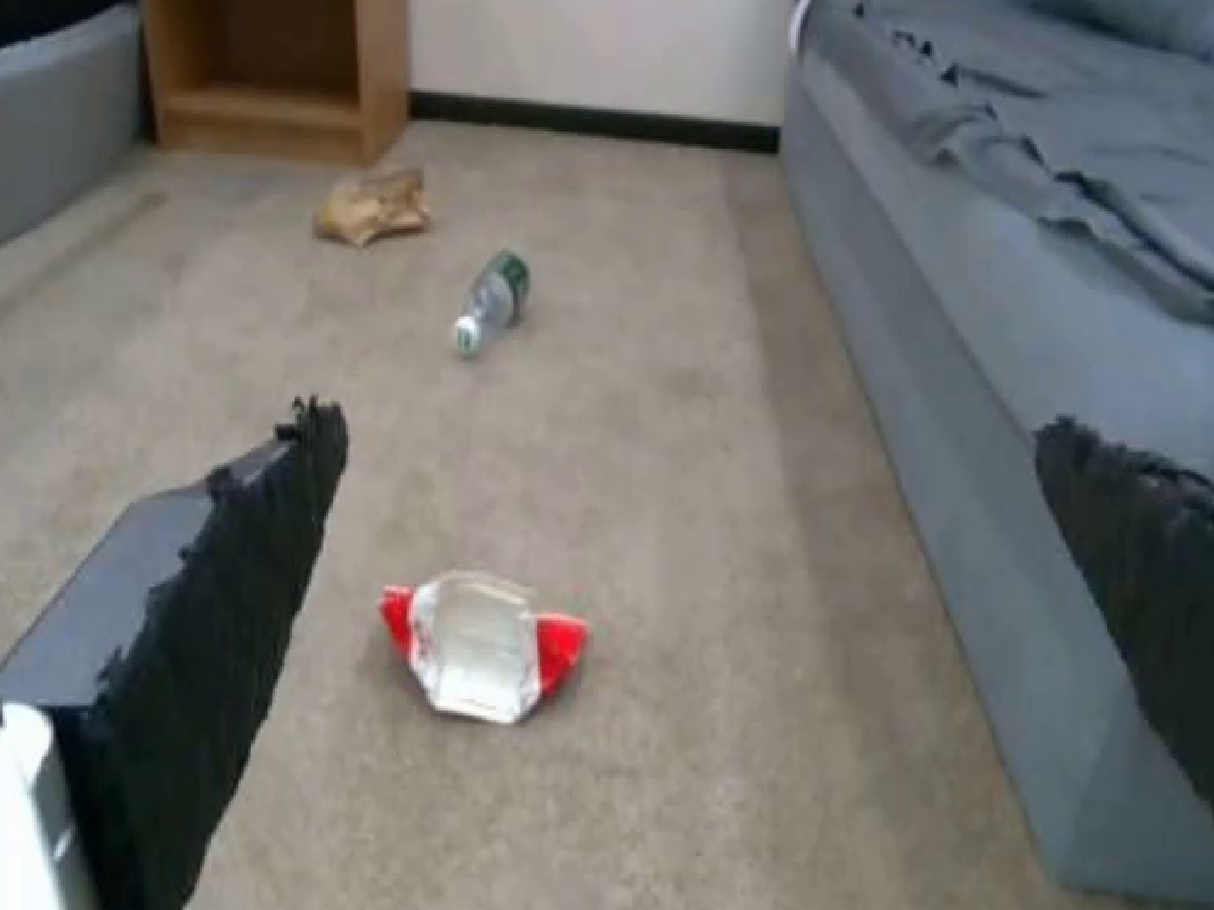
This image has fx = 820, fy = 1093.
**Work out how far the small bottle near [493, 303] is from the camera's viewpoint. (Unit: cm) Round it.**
About 105 centimeters

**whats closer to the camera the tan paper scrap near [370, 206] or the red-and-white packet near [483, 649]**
The red-and-white packet

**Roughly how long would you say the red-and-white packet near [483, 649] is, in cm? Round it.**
About 14 centimeters

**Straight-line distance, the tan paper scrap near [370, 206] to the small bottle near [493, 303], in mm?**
About 351 millimeters

